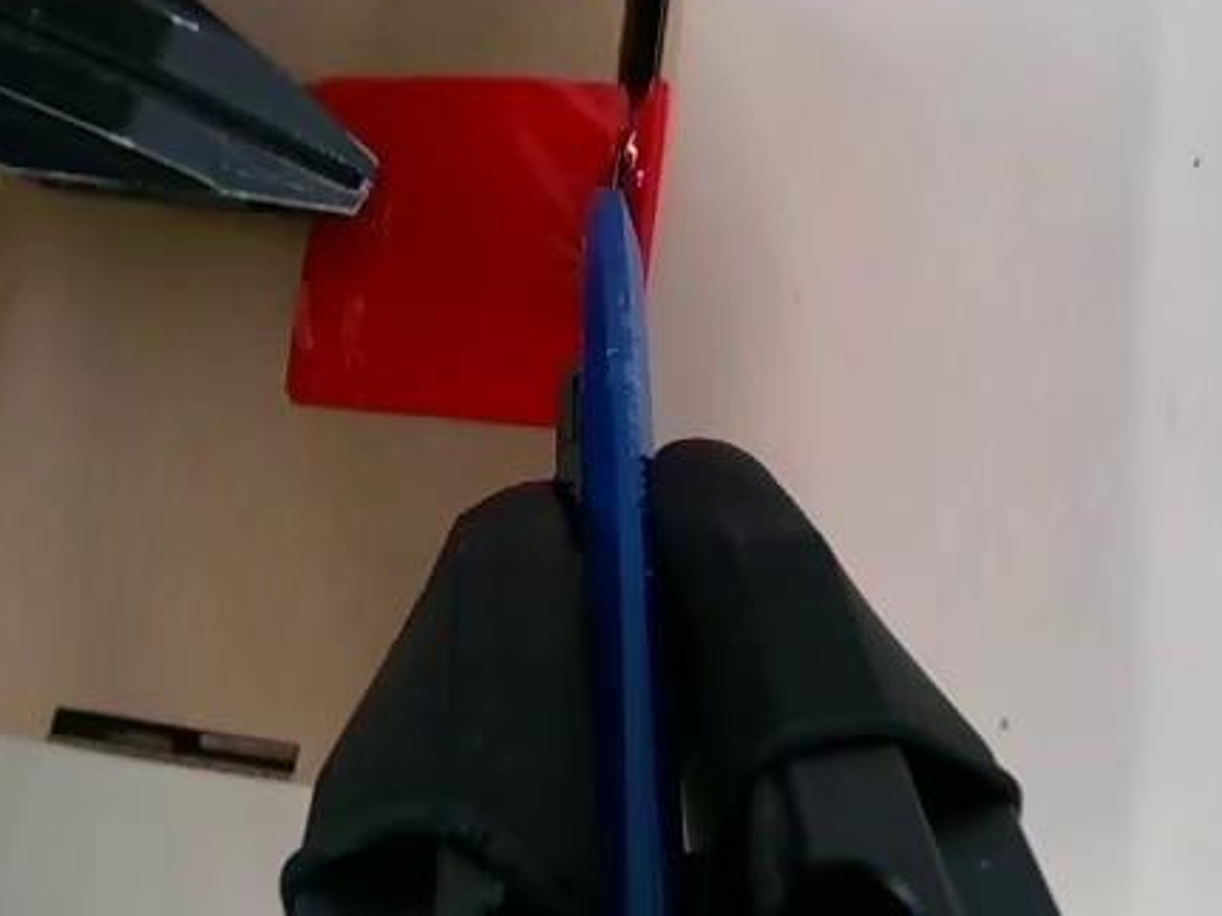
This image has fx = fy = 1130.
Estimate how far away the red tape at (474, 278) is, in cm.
13.5
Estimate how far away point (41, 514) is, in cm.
13.6
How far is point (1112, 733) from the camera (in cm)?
17.3
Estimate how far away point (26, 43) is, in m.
0.125
